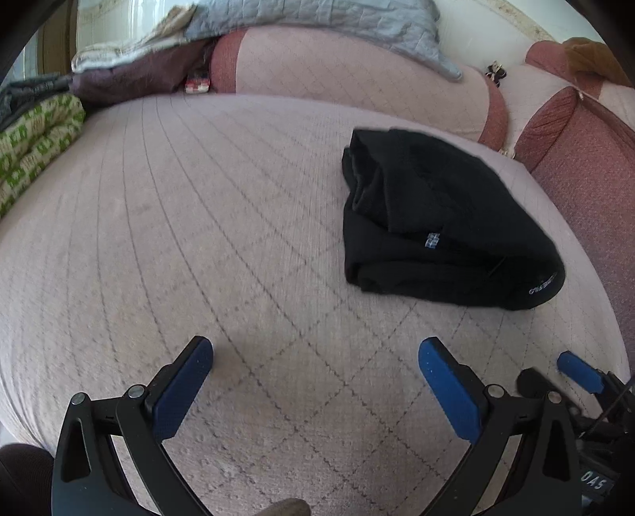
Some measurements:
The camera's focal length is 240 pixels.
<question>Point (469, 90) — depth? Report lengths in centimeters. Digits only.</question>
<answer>39.9</answer>
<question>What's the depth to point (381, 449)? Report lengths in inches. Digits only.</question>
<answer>3.7</answer>
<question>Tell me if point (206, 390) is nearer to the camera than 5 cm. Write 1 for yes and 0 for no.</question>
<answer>0</answer>
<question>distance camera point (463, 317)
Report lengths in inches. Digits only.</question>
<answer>6.0</answer>
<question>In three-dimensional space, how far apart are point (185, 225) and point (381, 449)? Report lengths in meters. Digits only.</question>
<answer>0.197</answer>
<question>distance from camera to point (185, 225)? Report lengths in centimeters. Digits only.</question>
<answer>16.8</answer>
